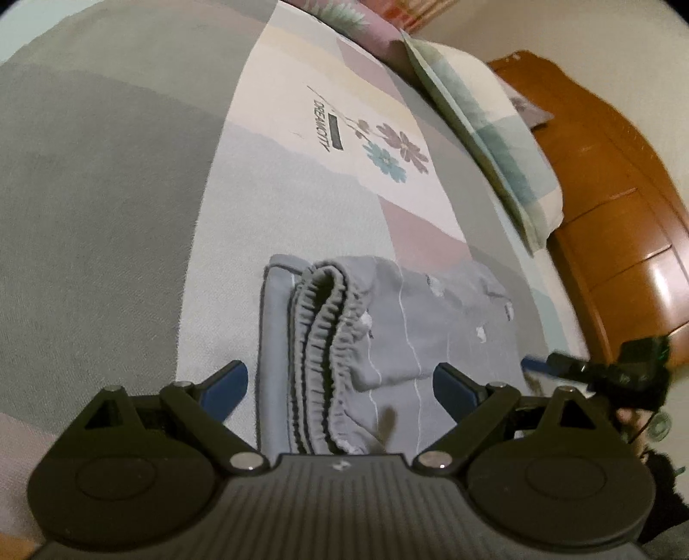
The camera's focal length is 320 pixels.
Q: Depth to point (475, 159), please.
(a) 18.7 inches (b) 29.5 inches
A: (b)
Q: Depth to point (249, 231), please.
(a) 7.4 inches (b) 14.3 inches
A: (a)
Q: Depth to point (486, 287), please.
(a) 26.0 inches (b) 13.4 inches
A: (b)
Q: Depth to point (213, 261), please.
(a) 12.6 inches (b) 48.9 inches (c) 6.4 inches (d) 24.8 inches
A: (c)
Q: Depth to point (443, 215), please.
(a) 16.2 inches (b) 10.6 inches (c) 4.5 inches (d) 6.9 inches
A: (a)
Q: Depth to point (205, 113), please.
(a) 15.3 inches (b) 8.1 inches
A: (b)
